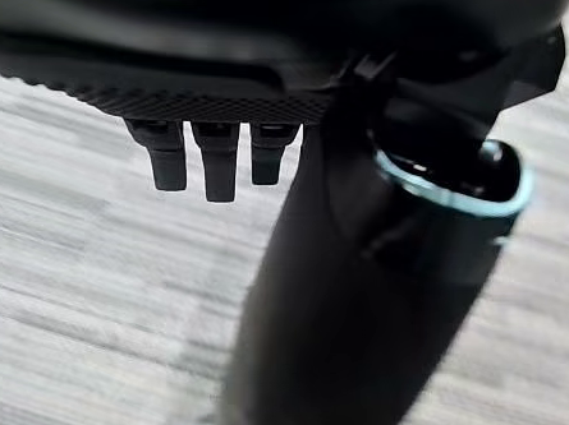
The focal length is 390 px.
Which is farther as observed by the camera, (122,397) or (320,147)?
(122,397)

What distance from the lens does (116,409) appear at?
22.18 inches

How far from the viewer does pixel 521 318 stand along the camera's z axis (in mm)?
681

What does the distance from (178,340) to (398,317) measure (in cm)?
59.6

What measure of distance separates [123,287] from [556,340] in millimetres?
720

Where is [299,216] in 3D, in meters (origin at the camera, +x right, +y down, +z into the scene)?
(0.003, 0.001, 0.070)

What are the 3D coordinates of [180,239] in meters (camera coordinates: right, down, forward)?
(-0.177, 0.045, 0.656)

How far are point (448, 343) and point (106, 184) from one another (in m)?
0.700

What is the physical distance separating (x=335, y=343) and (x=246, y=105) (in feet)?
0.153

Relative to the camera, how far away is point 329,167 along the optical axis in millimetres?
64

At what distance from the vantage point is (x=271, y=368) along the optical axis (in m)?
0.081

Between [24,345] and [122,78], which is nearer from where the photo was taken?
[122,78]

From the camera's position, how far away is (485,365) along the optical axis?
0.646 meters

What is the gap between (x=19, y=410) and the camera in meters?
0.552

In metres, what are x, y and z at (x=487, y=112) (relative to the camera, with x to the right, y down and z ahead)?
(0.032, -0.016, 0.062)

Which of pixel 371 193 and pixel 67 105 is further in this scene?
pixel 67 105

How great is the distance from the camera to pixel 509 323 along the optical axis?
675 mm

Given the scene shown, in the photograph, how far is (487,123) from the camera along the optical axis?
0.063 m

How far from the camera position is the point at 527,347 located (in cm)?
66.7

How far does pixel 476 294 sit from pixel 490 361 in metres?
0.691

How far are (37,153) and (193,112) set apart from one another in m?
0.752
